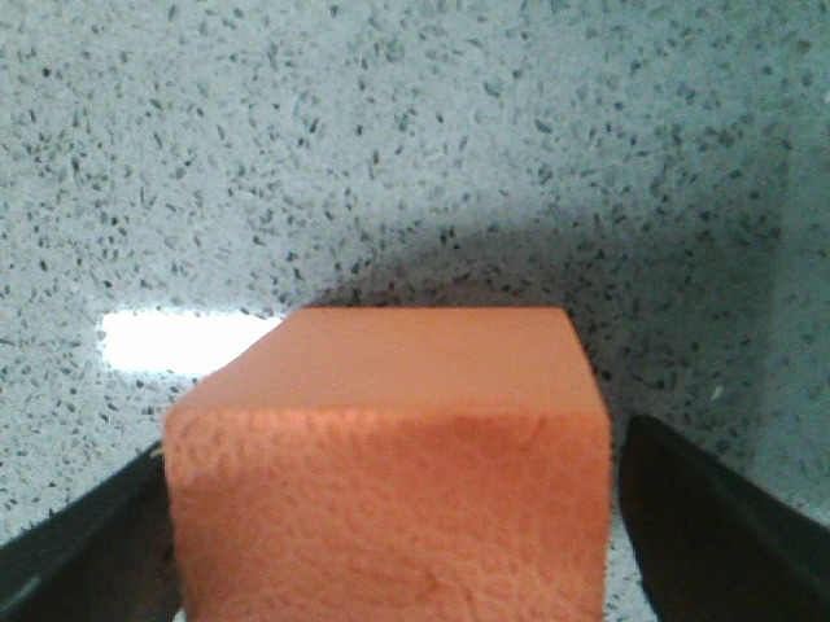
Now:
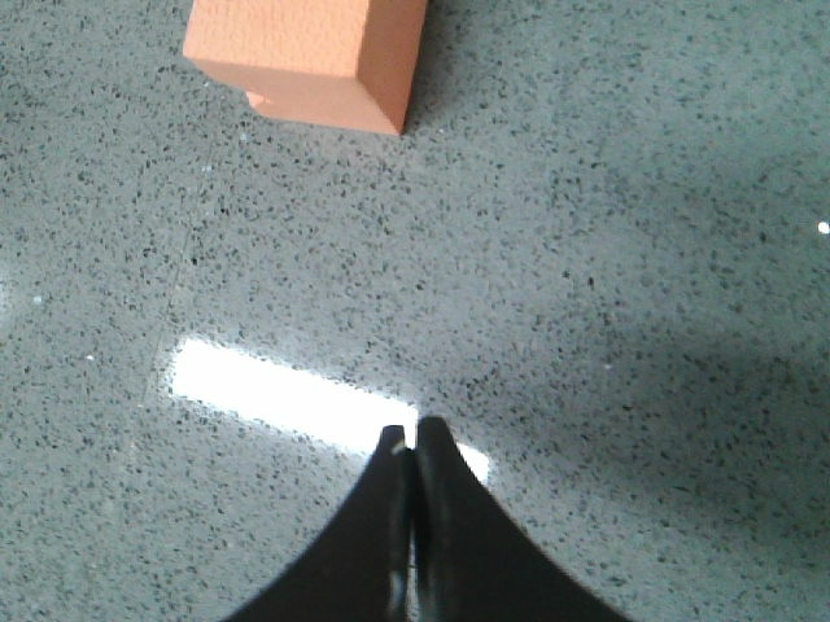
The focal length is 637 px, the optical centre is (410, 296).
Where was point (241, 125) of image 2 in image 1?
out of view
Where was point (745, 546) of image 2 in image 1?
out of view
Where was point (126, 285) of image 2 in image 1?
out of view
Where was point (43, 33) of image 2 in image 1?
out of view
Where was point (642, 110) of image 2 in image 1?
[104, 432]
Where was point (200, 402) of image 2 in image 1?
out of view
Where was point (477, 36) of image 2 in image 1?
out of view
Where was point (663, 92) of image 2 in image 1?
[122, 403]
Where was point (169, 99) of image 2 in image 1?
out of view
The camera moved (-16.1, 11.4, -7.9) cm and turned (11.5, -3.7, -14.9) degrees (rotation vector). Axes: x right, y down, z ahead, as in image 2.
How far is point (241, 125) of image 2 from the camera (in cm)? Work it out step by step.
In image 1: out of view, so can't triangulate
Depth by eye: about 26.9 cm
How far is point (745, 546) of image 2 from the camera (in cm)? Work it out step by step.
In image 1: out of view, so can't triangulate
Depth by eye: about 22.0 cm
